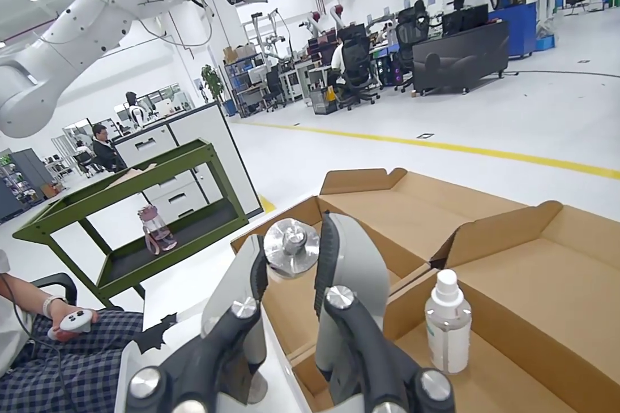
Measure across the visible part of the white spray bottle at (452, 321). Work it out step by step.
Actual size ≈ 4.0 cm
Endpoints: (426, 321), (471, 321)
Apparent size = 471 - 426 = 45 px
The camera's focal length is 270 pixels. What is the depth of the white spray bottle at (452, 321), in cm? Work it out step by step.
Depth = focal length * actual size / apparent size = 270 * 4.0 / 45 = 24.0 cm
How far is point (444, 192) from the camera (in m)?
0.556
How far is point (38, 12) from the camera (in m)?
4.639
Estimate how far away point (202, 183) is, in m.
2.158
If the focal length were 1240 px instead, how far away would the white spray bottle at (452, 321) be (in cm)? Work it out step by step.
Depth = focal length * actual size / apparent size = 1240 * 4.0 / 45 = 110.2 cm
